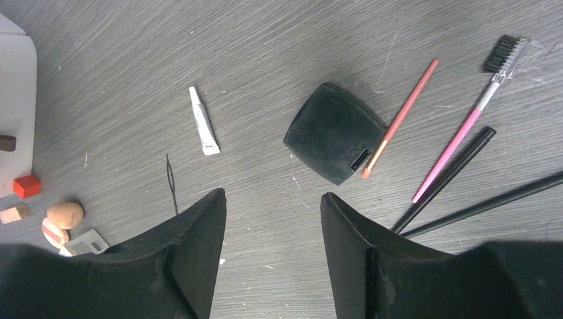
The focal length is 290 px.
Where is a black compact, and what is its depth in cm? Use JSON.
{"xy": [334, 133], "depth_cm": 22.9}
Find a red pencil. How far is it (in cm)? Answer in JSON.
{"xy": [411, 100], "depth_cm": 21.6}
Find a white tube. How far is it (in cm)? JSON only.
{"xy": [210, 146], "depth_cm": 30.1}
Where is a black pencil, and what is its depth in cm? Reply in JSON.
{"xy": [550, 182], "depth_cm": 19.6}
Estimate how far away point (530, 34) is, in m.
0.18
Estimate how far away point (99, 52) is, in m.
0.33
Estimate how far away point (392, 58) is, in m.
0.22
